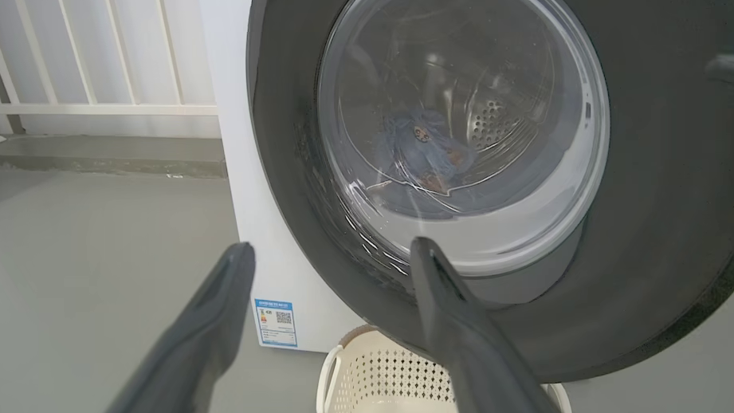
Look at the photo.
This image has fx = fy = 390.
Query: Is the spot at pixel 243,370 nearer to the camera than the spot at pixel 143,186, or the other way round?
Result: The spot at pixel 243,370
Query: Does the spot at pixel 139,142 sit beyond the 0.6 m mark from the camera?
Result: Yep
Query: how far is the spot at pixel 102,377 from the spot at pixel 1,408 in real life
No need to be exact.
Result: 0.16 m
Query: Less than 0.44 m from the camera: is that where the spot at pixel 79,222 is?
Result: Nope
